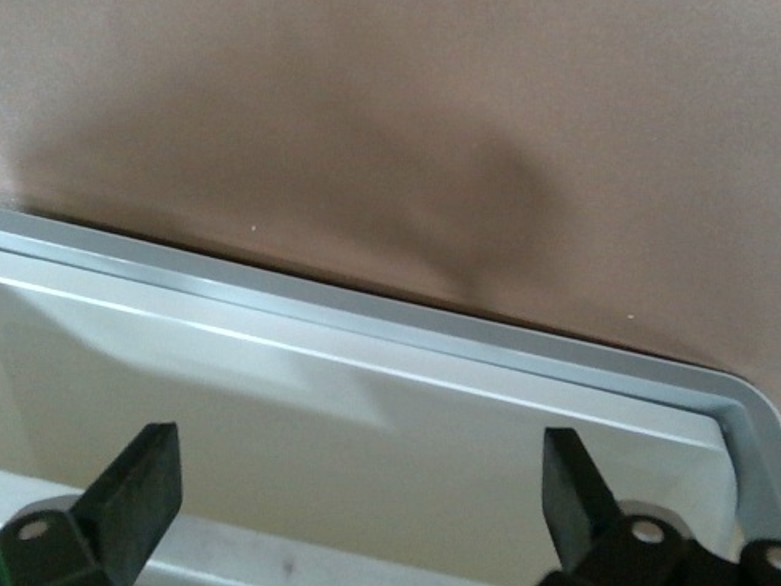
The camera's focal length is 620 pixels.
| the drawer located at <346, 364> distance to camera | 187 mm. |
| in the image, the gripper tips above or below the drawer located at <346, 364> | Below. |
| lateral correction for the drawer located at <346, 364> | 6 mm to the left. |
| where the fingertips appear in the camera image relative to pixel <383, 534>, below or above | Above. |
